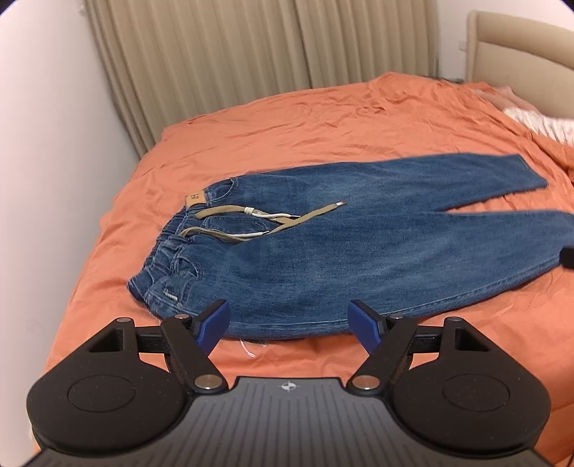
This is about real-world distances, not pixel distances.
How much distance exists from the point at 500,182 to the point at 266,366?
2.228ft

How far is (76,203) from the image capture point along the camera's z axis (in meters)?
1.022

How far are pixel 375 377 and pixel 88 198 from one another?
1523mm

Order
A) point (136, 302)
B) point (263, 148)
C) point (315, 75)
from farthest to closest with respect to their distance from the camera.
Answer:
point (315, 75), point (263, 148), point (136, 302)

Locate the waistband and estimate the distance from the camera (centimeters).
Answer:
[171,248], 39.9 centimeters

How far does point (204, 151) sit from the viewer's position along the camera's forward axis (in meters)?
0.785

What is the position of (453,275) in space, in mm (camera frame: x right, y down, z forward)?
(241, 46, 344)

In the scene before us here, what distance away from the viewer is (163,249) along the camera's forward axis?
390 mm

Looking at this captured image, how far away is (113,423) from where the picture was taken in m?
0.041

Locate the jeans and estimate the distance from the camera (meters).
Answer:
(322, 252), 0.403 meters

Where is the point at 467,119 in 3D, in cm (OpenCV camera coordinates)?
(67.5, -47.0, 78.4)

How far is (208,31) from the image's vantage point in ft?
4.004

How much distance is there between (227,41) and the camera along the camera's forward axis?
129.1cm

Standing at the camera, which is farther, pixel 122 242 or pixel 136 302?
pixel 122 242

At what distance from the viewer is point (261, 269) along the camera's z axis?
0.389m

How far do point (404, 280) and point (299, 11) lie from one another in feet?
5.828

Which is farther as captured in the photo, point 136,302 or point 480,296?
point 136,302

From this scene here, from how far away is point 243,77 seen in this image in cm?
148.8

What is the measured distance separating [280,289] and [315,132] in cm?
59.5
